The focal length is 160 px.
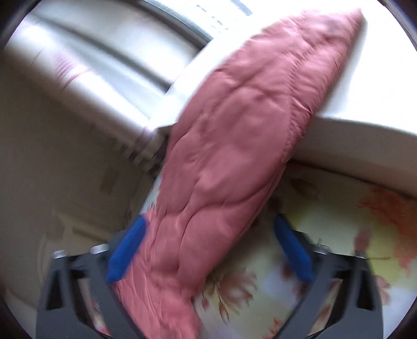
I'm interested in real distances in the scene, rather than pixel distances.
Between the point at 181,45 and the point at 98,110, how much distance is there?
482 mm

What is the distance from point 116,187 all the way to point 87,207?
28.6 cm

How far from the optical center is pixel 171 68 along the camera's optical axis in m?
0.525

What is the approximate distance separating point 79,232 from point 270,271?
1.292 metres

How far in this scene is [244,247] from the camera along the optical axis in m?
0.123

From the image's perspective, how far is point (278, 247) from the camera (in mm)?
101

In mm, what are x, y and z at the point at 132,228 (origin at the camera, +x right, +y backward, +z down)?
(-51, -95, 39)

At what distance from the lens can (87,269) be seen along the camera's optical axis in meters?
0.049

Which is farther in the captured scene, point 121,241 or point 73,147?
point 73,147

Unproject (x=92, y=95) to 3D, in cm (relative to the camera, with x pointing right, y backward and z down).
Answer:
(-25.5, -25.4, -16.9)

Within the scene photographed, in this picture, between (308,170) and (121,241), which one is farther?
(308,170)

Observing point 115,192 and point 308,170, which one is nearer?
point 308,170

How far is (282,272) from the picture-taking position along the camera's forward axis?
88mm

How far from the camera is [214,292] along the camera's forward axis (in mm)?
120

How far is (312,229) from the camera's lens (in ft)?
0.284

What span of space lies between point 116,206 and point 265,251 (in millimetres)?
1161

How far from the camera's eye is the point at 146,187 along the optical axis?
857 millimetres

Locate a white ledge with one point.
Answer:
(352, 125)
